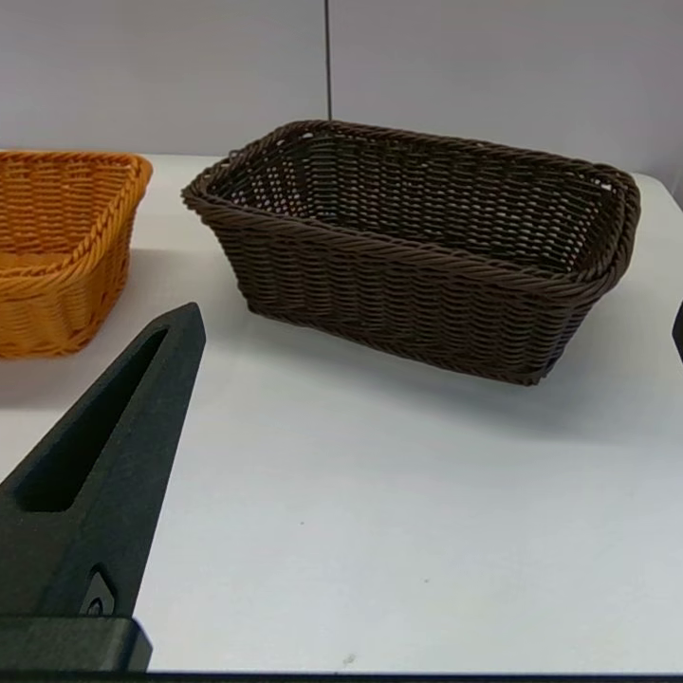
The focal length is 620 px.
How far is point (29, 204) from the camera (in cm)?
49.2
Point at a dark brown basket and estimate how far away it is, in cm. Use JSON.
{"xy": [417, 256], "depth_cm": 33.7}
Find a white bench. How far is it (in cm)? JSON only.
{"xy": [362, 531], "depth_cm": 30.3}
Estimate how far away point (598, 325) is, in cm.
44.0
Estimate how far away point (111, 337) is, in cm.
42.7
